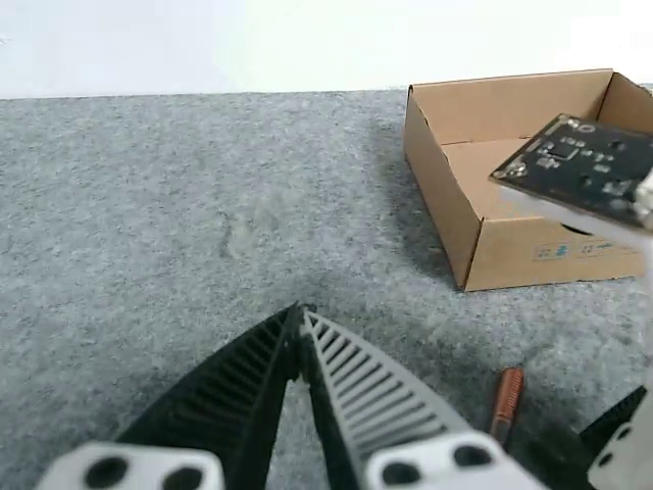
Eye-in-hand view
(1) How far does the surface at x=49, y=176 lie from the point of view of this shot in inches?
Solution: I'd say 13.9 inches.
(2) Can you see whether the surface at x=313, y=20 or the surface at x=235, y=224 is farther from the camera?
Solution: The surface at x=313, y=20 is the more distant one.
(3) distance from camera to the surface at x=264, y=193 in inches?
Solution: Close to 12.8 inches.
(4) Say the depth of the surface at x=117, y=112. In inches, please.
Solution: Roughly 16.7 inches from the viewpoint.
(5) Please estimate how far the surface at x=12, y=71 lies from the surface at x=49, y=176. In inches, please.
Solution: Around 6.6 inches.
